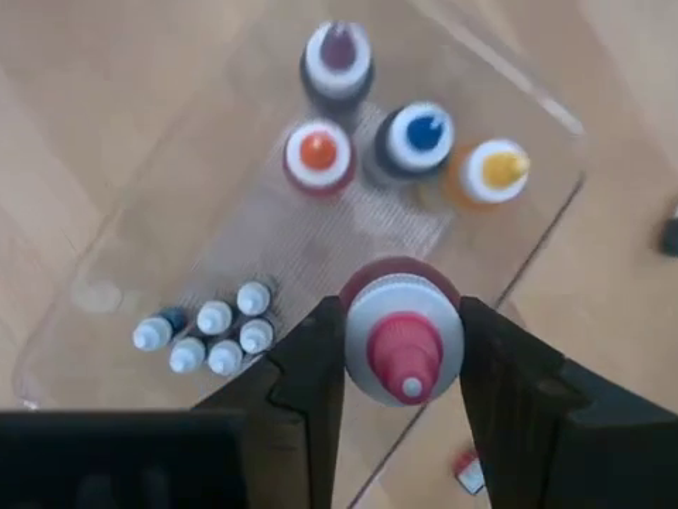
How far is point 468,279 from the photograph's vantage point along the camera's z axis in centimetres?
29.2

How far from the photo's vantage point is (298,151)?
8.06 inches

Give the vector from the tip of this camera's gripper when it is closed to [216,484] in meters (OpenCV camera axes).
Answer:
(-0.024, 0.000, -0.073)

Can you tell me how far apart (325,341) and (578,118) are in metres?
0.279

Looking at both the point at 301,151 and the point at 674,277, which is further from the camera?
the point at 674,277

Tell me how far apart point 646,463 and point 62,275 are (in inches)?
12.33

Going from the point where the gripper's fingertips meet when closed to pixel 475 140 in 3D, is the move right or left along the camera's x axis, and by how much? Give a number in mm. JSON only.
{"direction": "right", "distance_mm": 72}

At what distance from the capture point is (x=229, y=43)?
0.278 m

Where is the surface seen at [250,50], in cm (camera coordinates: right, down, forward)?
(-5.4, -12.5, 27.9)

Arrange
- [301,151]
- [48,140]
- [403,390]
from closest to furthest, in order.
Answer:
[403,390] → [301,151] → [48,140]

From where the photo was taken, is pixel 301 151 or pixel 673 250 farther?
pixel 673 250

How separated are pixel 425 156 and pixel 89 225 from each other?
21.1 centimetres

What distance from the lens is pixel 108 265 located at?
285 millimetres

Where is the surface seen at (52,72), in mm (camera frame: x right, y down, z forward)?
(-171, -109, 277)

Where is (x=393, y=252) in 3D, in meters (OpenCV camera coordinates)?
(0.035, -0.001, 0.289)

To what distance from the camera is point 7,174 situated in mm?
280

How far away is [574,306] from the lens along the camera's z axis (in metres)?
0.296

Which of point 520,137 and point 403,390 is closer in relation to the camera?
point 403,390

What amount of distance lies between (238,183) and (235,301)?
7.4 cm

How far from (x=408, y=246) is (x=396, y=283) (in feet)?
0.641

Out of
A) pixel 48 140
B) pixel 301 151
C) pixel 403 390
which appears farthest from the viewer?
pixel 48 140

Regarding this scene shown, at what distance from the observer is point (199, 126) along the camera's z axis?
0.922 ft

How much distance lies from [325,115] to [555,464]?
0.825 ft

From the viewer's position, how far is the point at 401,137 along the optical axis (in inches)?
7.67

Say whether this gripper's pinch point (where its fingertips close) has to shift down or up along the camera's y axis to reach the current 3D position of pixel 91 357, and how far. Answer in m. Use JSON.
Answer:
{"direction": "down", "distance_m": 0.046}

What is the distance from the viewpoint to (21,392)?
0.290m

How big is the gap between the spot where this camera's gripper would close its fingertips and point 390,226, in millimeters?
184
